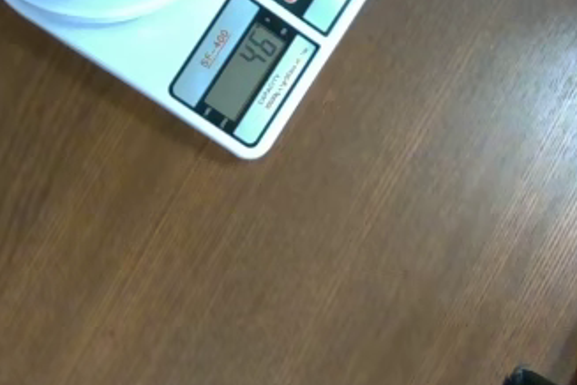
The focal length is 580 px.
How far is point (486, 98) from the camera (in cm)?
32.8
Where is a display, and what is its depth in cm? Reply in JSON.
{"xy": [262, 45], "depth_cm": 30.8}
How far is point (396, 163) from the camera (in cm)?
32.5
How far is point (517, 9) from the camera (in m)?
0.33
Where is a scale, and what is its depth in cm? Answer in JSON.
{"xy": [214, 25], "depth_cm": 30.5}
